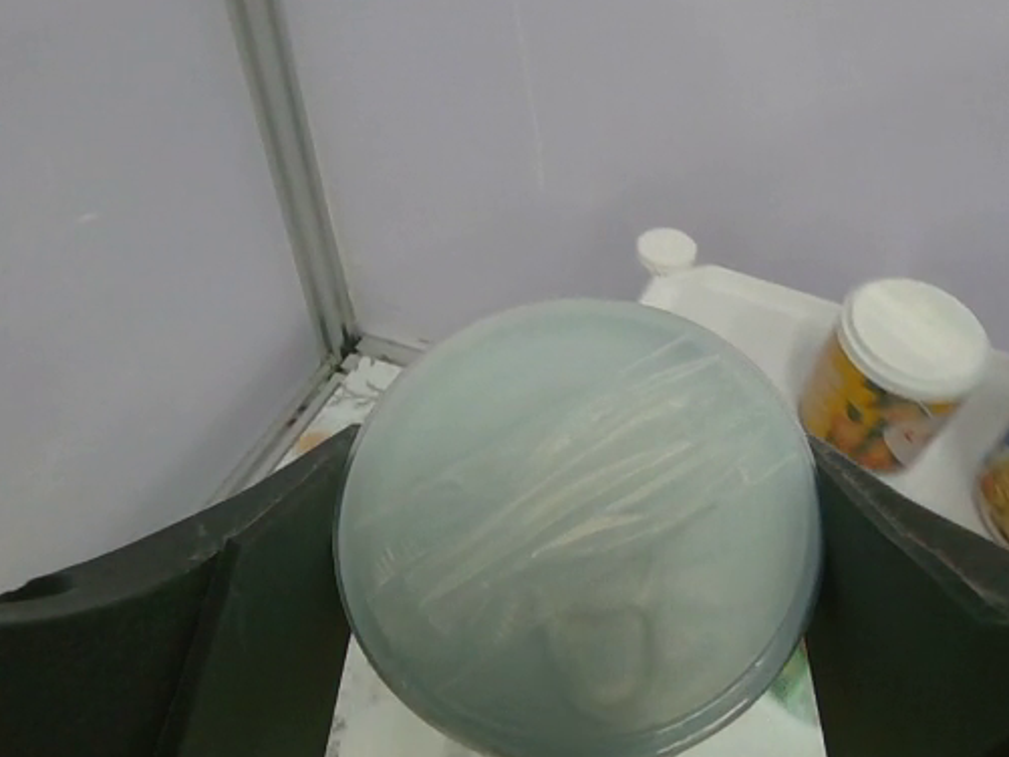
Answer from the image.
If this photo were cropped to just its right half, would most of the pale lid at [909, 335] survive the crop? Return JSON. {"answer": "yes"}
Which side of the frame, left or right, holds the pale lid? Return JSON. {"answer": "right"}
